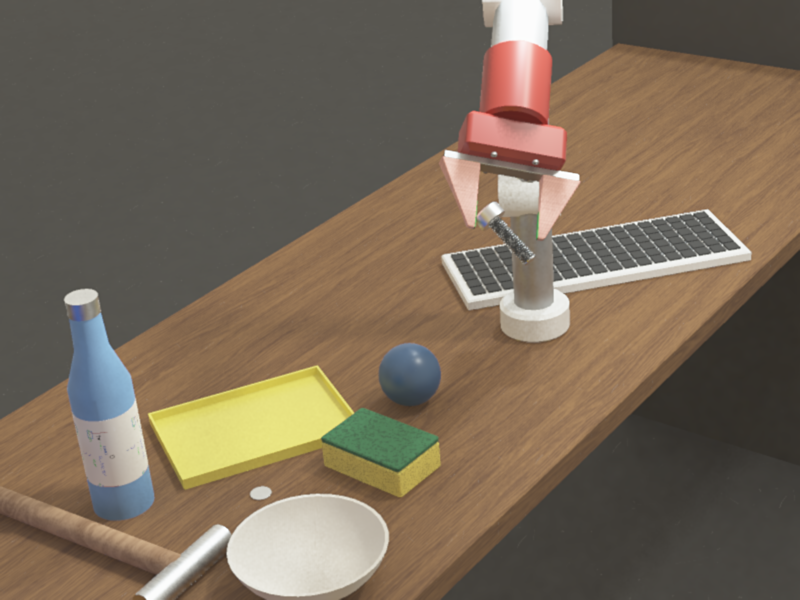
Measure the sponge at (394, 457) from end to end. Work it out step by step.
Real size ≈ 11.1 cm
Edges: (329, 431), (431, 472)
Size in the image = √((431 - 329)² + (472 - 431)²) = 110 px
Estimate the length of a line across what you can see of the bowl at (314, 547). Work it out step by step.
Real size ≈ 14.1 cm
Edges: (228, 547), (386, 547)
Size in the image = 386 - 228 = 158 px
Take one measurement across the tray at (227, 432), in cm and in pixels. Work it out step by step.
Real size ≈ 19.7 cm
Edges: (165, 452), (342, 398)
Size in the image = √((342 - 165)² + (452 - 398)²) = 185 px
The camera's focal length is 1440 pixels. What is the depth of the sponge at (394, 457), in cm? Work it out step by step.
Depth = focal length · real size / size in the image = 1440 · 11.1 / 110 = 145.3 cm
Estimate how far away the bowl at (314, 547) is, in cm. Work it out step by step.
Depth = focal length · real size / size in the image = 1440 · 14.1 / 158 = 128.5 cm
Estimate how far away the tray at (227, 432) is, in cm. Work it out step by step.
Depth = focal length · real size / size in the image = 1440 · 19.7 / 185 = 153.3 cm
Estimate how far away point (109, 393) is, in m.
1.33
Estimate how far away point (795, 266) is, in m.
2.48
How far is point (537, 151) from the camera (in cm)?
113.8
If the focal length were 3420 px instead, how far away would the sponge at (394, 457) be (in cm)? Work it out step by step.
Depth = focal length · real size / size in the image = 3420 · 11.1 / 110 = 345.1 cm
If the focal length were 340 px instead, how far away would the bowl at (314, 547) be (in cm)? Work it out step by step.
Depth = focal length · real size / size in the image = 340 · 14.1 / 158 = 30.3 cm
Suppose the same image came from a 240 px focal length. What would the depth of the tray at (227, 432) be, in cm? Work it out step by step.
Depth = focal length · real size / size in the image = 240 · 19.7 / 185 = 25.6 cm
